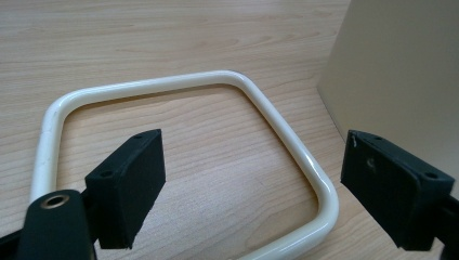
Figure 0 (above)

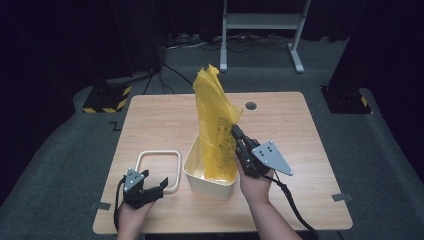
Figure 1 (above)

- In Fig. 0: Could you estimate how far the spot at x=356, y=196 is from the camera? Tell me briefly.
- It's 89mm away.
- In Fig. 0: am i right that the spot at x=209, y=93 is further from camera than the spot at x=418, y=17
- Yep
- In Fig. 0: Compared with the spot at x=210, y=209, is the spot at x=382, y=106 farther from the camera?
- Yep
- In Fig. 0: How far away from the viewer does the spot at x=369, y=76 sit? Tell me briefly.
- 176mm.
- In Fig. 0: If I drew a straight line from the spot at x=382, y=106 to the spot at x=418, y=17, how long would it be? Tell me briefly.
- They're about 58mm apart.
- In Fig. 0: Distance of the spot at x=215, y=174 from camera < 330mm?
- Yep
